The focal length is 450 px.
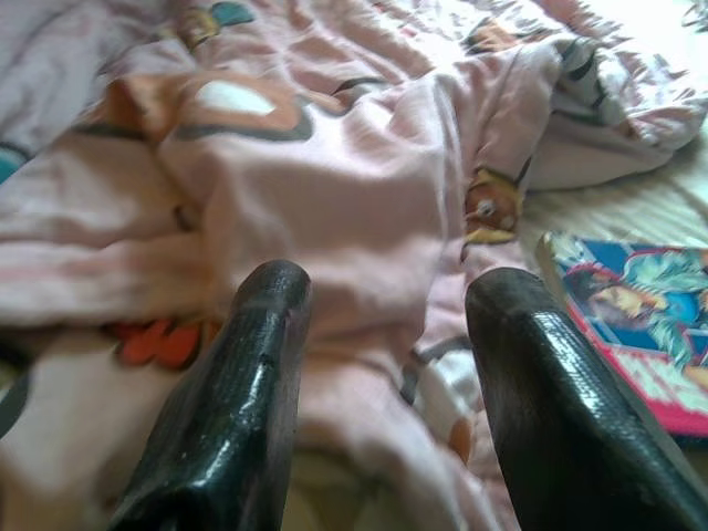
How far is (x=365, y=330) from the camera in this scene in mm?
211

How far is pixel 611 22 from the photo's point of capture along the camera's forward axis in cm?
61.6

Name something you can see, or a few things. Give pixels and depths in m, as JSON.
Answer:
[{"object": "pink folds", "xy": [333, 199], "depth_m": 0.216}]

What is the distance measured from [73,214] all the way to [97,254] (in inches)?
1.20

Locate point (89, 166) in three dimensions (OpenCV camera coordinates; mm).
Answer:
(-154, -58, 255)

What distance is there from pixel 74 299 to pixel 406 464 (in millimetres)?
164

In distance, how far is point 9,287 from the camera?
0.632ft

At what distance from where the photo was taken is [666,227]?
1.254 feet

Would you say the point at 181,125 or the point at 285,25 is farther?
the point at 285,25

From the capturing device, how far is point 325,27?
0.57 m

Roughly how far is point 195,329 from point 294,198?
7.8 centimetres

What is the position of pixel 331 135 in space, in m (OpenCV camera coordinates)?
(-0.014, -0.074, 0.250)

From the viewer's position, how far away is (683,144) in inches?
18.00

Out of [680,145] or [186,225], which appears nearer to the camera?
[186,225]

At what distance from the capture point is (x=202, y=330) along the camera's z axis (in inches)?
8.33

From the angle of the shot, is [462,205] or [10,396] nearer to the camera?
[10,396]

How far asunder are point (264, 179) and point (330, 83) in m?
0.29

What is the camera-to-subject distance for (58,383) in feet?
0.60
